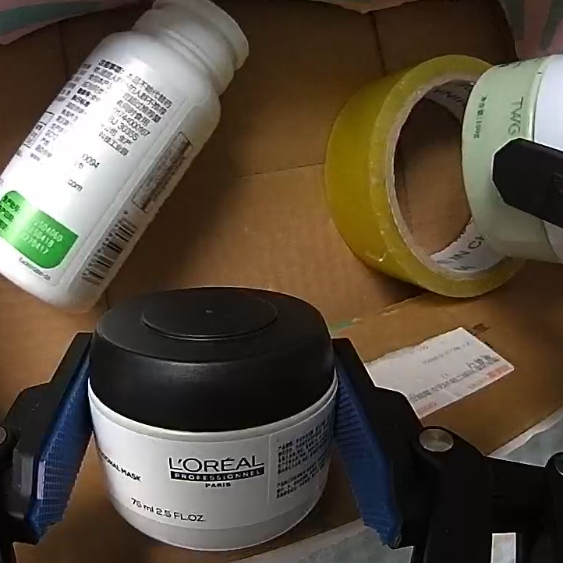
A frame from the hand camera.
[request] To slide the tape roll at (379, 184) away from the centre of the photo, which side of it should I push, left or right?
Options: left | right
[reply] left
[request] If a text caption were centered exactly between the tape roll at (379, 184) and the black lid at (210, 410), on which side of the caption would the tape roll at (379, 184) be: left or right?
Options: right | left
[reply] right
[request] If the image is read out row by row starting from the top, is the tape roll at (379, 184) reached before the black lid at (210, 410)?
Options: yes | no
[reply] yes
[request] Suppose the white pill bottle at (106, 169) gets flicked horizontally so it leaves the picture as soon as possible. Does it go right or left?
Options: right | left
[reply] left
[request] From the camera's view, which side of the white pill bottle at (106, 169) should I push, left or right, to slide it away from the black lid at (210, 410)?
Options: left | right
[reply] right
